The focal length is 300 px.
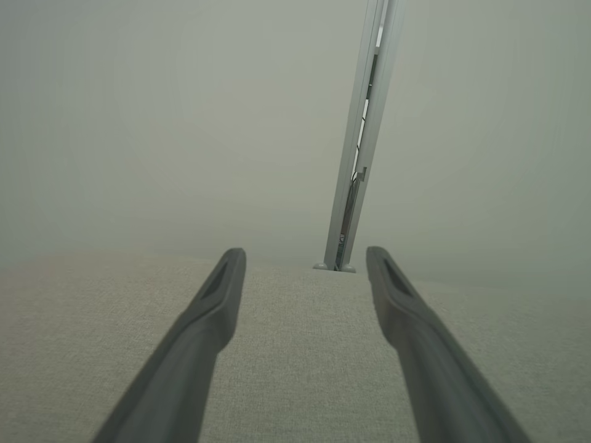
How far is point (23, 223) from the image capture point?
0.74 m

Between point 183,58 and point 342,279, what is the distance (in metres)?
0.54

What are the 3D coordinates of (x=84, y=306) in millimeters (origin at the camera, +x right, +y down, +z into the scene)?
(-231, 93, 331)

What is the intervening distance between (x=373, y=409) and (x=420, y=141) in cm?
58.9

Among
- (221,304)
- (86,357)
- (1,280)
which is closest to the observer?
(221,304)

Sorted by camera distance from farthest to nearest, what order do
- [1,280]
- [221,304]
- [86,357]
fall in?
[1,280] → [86,357] → [221,304]

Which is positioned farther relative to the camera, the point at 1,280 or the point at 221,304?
the point at 1,280

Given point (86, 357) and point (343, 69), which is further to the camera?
point (343, 69)

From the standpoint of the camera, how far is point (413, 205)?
71.6cm

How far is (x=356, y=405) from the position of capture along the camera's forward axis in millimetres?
237

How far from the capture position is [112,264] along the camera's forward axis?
1.413 feet

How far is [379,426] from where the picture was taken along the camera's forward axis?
221mm

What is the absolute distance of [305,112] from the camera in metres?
0.65

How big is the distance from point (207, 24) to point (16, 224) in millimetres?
654

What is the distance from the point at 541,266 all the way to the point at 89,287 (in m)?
0.97

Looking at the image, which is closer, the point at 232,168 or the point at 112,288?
the point at 112,288

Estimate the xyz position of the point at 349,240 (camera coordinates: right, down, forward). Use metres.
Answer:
(0.137, 0.049, 0.753)

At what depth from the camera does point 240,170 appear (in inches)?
27.26

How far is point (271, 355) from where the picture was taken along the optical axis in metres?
0.28

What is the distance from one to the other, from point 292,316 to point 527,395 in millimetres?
244

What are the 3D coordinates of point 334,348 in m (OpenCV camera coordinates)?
(0.039, 0.129, 0.297)

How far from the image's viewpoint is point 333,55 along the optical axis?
0.62 metres

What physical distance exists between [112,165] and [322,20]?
540 mm
